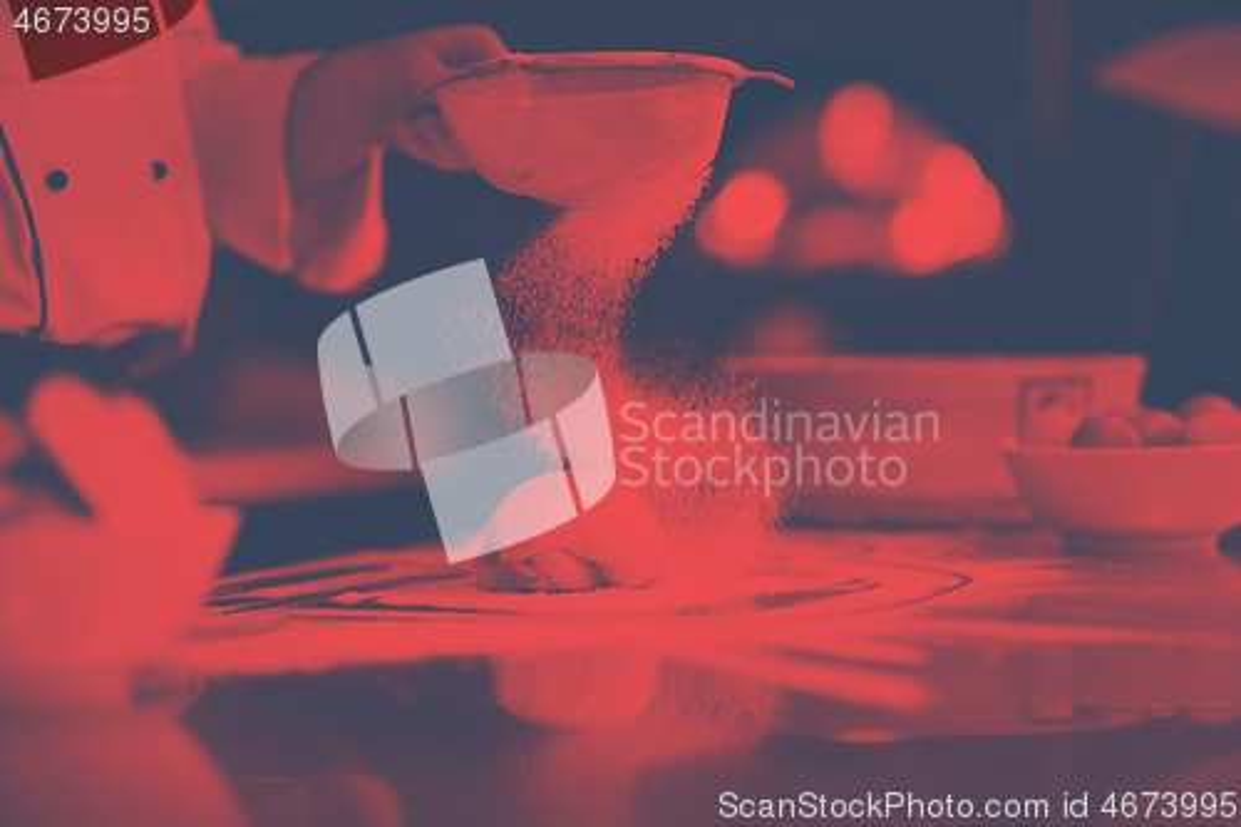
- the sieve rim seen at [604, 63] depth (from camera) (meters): 1.012
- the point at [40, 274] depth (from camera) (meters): 1.126
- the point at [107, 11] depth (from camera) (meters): 1.189
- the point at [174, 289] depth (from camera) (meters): 1.203
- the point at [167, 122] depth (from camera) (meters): 1.220
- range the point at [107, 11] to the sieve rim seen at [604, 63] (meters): 0.420
